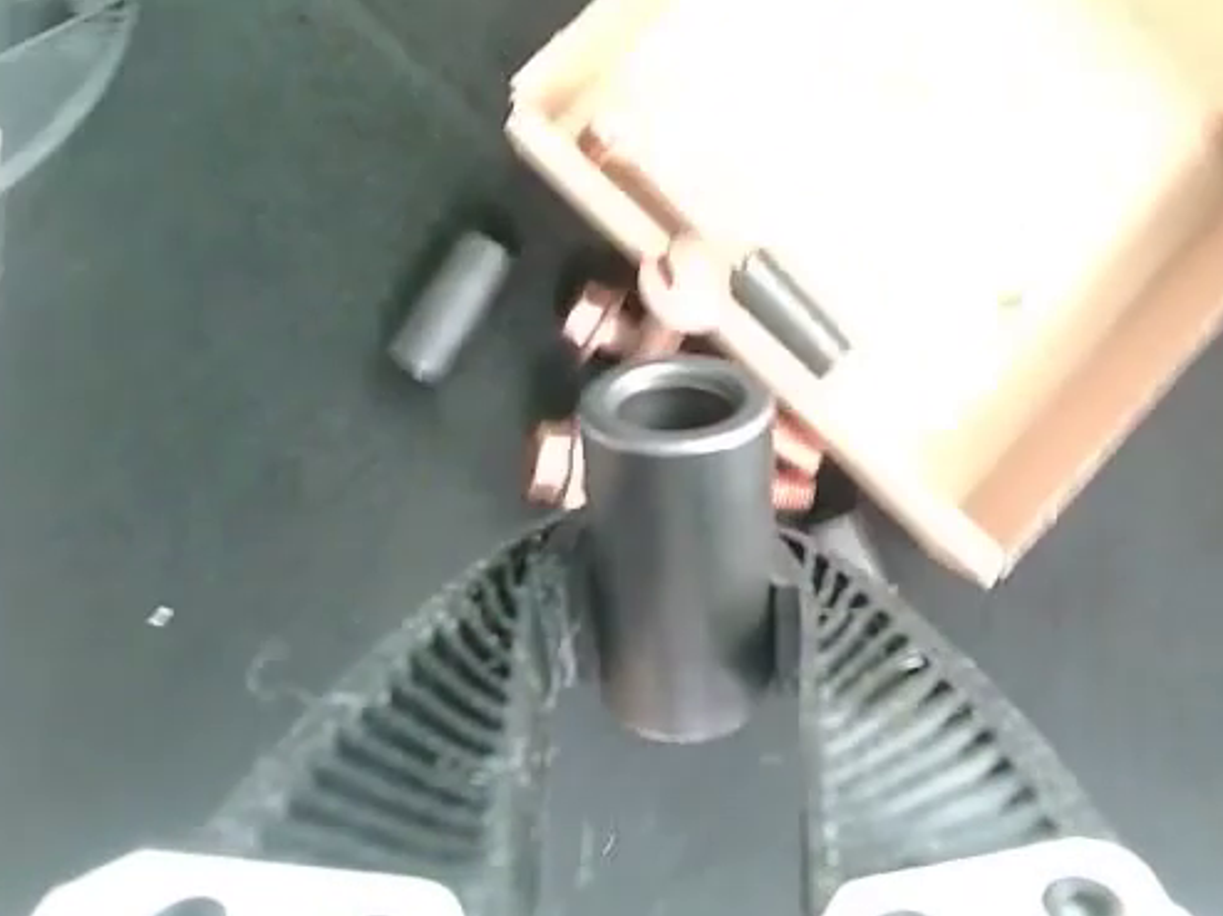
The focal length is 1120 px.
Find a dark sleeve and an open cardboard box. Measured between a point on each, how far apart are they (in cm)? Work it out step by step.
Dark sleeve: at (680, 480), depth ≈ 11.1 cm
Open cardboard box: at (1169, 18), depth ≈ 30.1 cm
Offset across the image ≈ 16.2 cm
Depth offset = 30.1 − 11.1 = 19.0 cm
Straight-line distance = √(offset across the image² + depth offset²) = √(16.2² + 19.0²) = 25.0 cm
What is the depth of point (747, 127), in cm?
28.9
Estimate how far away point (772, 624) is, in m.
0.125
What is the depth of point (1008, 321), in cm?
30.4
